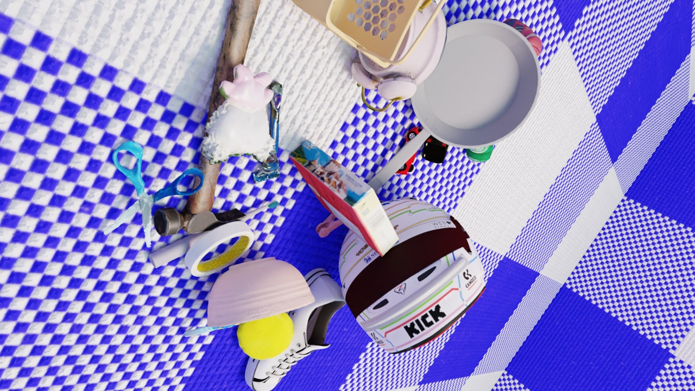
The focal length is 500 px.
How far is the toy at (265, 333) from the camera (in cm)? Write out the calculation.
Endpoints: (238, 344), (294, 330)
Real size ≈ 9.4 cm
Size in the image = √((294 - 238)² + (344 - 330)²) = 58 px
Distance = focal length · real size / size in the image = 500 · 9.4 / 58 = 81.0 cm
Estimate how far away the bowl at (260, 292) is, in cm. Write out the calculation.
Endpoints: (206, 323), (314, 297)
Real size ≈ 15.6 cm
Size in the image = √((314 - 206)² + (323 - 297)²) = 111 px
Distance = focal length · real size / size in the image = 500 · 15.6 / 111 = 70.3 cm
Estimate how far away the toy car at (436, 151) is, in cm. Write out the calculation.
Endpoints: (438, 140), (430, 162)
Real size ≈ 4.2 cm
Size in the image = √((438 - 430)² + (162 - 140)²) = 23 px
Distance = focal length · real size / size in the image = 500 · 4.2 / 23 = 91.3 cm
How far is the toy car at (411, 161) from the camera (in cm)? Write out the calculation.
Endpoints: (415, 126), (404, 174)
Real size ≈ 8.7 cm
Size in the image = √((415 - 404)² + (174 - 126)²) = 49 px
Distance = focal length · real size / size in the image = 500 · 8.7 / 49 = 88.8 cm
